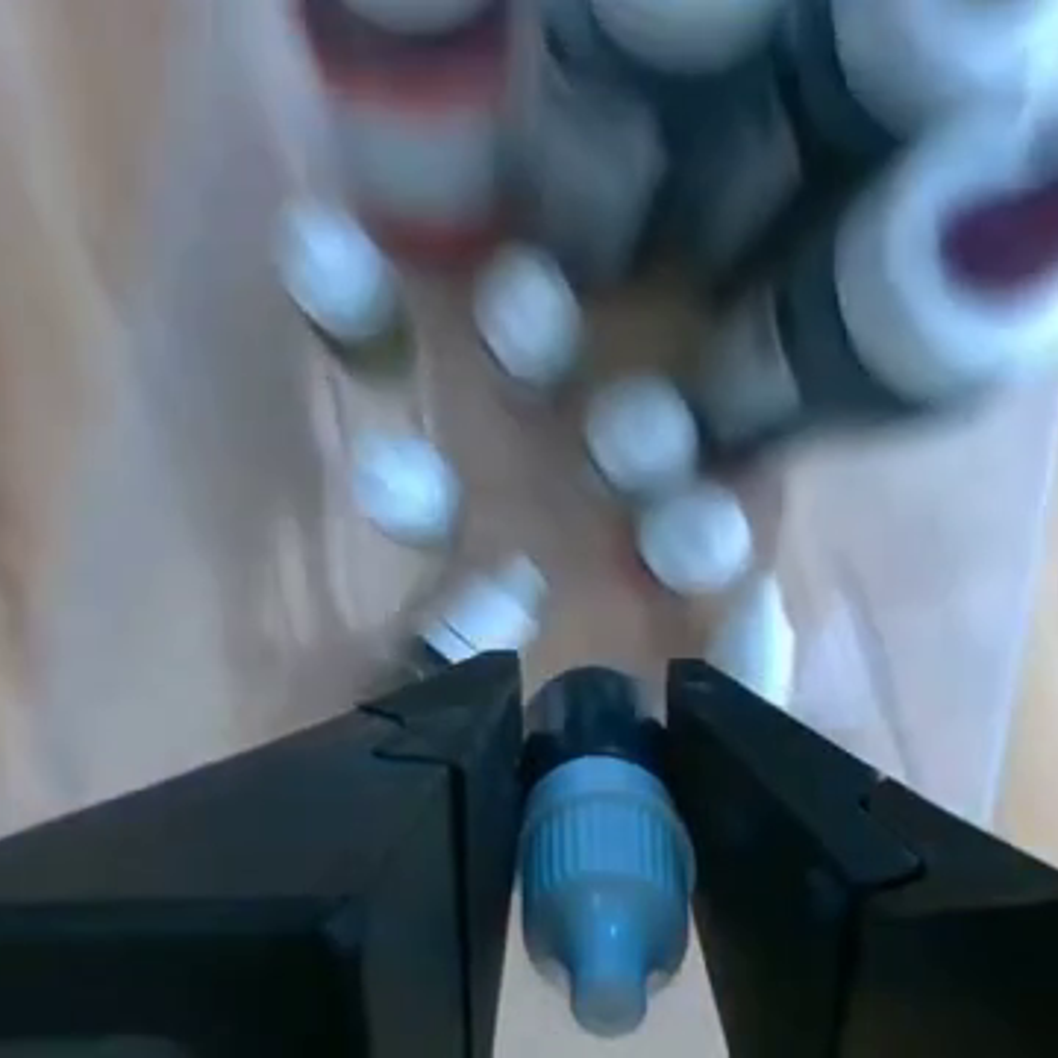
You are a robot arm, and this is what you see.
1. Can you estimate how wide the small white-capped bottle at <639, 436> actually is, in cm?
Somewhere near 1.9 centimeters.
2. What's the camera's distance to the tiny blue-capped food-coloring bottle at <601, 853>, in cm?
7.7 centimeters, roughly.
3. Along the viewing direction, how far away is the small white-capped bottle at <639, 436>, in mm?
About 165 millimeters.
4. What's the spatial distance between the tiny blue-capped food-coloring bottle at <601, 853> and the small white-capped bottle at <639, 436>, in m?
0.098 meters or so.
